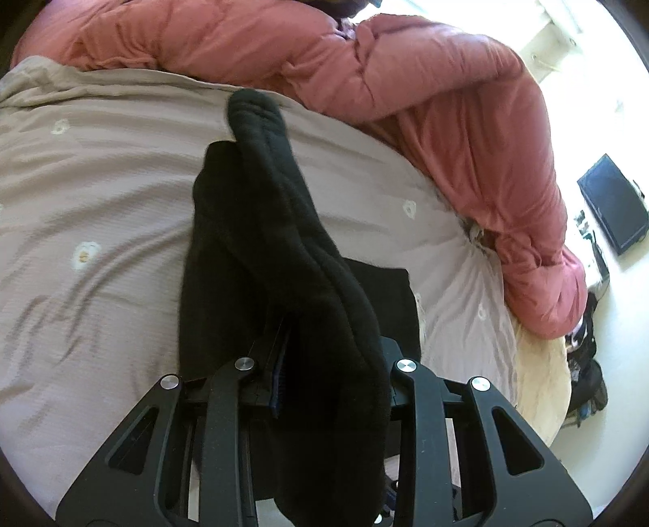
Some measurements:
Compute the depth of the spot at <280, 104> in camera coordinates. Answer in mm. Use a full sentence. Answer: The camera sees the spot at <280, 104> at a depth of 346 mm.
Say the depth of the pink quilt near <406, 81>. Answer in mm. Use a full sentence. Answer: As far as I can tell, the pink quilt near <406, 81> is 313 mm from the camera.
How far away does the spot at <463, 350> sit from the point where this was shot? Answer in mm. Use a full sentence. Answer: From where the picture was taken, the spot at <463, 350> is about 320 mm away.
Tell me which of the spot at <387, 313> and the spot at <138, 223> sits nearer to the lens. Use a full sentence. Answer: From the camera's viewpoint, the closer of the spot at <387, 313> and the spot at <138, 223> is the spot at <138, 223>.
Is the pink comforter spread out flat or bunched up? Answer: The pink comforter is bunched up.
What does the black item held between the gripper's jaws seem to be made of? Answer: It seems to be made of soft, thick fabric.
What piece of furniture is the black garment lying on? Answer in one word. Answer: Bed
